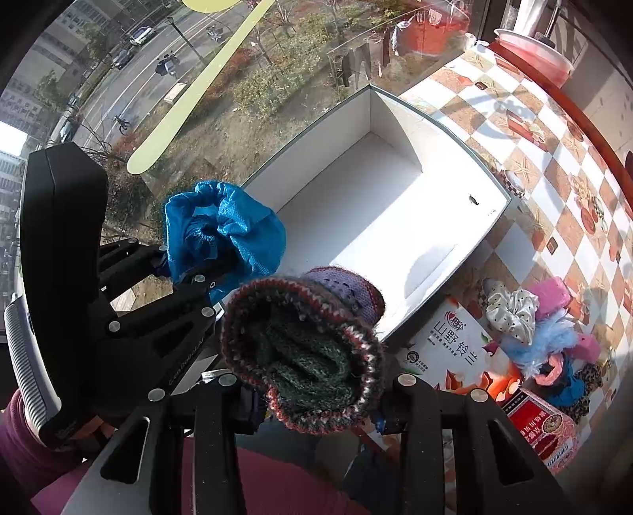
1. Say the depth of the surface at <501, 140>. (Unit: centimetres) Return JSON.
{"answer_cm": 26.9}
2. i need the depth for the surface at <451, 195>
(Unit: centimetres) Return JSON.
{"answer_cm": 27.5}
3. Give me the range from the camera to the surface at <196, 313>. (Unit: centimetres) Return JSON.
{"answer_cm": 11.7}
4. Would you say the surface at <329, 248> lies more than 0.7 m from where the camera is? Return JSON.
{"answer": false}
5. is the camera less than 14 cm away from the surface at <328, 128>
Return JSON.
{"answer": false}
